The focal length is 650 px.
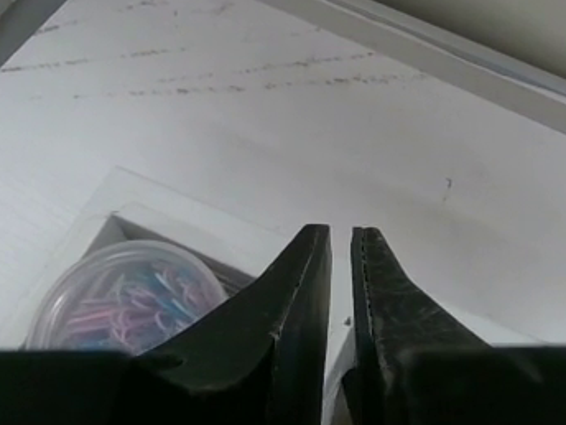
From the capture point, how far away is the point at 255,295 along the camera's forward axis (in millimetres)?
102

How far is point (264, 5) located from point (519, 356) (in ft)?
1.406

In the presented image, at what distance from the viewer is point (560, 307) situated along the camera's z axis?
1.065 feet

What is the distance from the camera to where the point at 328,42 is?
0.415 metres

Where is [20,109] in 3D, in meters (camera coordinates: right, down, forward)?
(-0.164, -0.066, 0.425)

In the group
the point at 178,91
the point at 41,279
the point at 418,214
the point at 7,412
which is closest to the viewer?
the point at 7,412

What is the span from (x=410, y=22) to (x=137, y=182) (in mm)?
260

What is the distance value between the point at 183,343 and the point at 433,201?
0.957ft

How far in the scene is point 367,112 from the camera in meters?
0.389

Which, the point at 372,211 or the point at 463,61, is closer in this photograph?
the point at 372,211

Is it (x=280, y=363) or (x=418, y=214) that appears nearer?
(x=280, y=363)

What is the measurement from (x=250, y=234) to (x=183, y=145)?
7.30 inches

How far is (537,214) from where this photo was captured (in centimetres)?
34.7

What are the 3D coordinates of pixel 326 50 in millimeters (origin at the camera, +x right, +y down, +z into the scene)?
(29, -105, 413)

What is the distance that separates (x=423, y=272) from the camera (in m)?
0.343

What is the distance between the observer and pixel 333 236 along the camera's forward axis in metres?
0.360

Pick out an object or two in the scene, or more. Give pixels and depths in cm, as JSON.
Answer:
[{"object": "grey roll", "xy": [122, 298], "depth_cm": 21.1}, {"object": "metal rail", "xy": [542, 101], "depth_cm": 38.2}]

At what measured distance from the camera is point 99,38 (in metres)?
0.441
